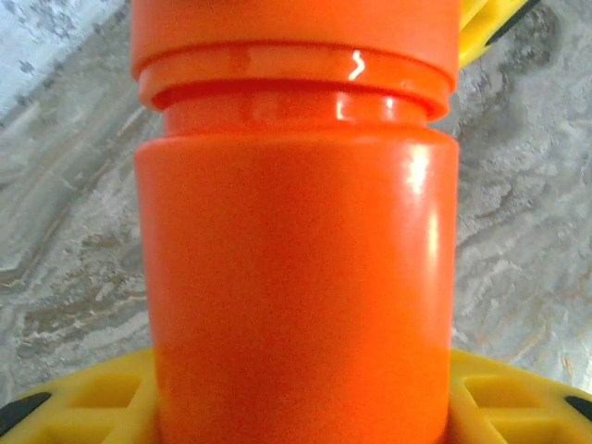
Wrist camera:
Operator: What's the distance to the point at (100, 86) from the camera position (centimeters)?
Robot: ~36.3 cm
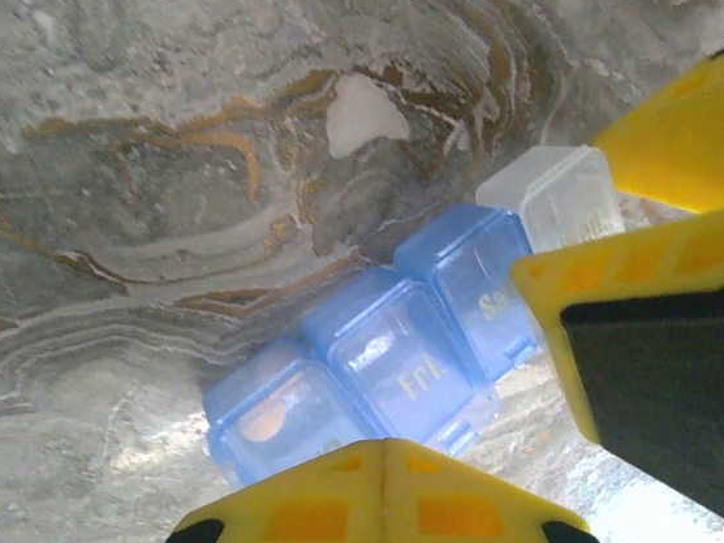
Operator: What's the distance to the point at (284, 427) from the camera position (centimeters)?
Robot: ~10.9 cm
